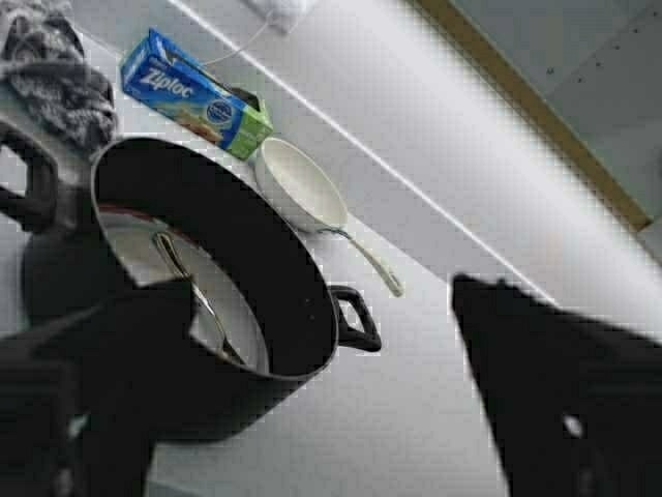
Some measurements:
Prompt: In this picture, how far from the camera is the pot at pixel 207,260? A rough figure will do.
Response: Close to 67 cm.

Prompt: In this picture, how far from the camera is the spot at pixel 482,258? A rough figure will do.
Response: Close to 121 cm.

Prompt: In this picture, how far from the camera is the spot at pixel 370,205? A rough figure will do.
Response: Close to 109 cm.

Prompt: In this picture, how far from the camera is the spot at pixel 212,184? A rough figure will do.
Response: Close to 64 cm.

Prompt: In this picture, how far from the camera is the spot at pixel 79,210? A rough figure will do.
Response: Close to 46 cm.

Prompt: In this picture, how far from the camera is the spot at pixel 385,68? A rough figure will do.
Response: Close to 95 cm.

